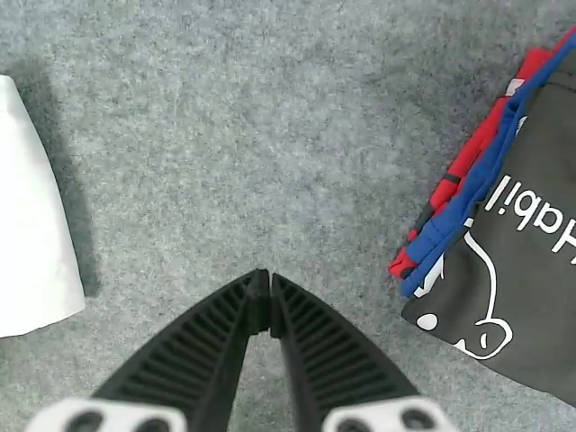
| distance from camera to the spot at 314,358 | 91 mm |
| point-to-point distance the spot at 499,22–the spot at 36,68 | 270 mm |
| the spot at 263,115 camera depth | 243 mm |
| lens-to-spot at 36,68 distance | 236 mm |
| the spot at 499,22 distance from lens | 235 mm |
| Euclidean distance the spot at 263,115 to the spot at 339,164 | 55 mm |
| camera depth of the spot at 391,116 | 244 mm |
